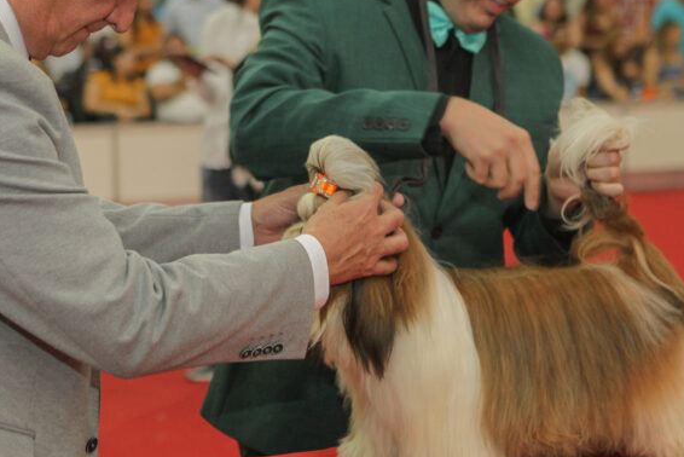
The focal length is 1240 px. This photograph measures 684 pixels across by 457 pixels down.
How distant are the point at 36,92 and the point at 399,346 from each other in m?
0.78

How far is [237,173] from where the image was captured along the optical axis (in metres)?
5.81

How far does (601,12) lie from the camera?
1180 cm

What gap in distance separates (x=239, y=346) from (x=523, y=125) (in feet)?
3.31

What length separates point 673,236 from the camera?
29.7ft

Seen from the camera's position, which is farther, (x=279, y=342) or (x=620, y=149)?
(x=620, y=149)

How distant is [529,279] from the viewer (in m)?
2.21

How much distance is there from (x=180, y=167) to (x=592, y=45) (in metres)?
4.31

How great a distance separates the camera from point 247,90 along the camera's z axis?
2.21 metres

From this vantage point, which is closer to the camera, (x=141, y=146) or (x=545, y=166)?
(x=545, y=166)

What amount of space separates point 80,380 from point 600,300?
1.01m

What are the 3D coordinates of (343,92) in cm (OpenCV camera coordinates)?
(0, -23, 211)

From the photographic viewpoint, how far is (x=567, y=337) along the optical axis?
2.16m

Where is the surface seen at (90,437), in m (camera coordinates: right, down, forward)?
(-0.34, 0.28, 1.67)

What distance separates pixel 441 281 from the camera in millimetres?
2050

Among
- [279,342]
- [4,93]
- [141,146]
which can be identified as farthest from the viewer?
[141,146]

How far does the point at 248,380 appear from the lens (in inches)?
91.9

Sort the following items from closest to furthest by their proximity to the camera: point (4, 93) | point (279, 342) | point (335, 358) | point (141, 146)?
point (4, 93)
point (279, 342)
point (335, 358)
point (141, 146)

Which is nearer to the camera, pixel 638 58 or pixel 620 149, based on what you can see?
pixel 620 149

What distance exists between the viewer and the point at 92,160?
30.7 ft

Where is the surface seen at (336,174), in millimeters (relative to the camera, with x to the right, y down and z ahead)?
(-8, -80, 1848)

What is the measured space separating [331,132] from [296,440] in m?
0.64

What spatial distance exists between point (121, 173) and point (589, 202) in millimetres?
7463
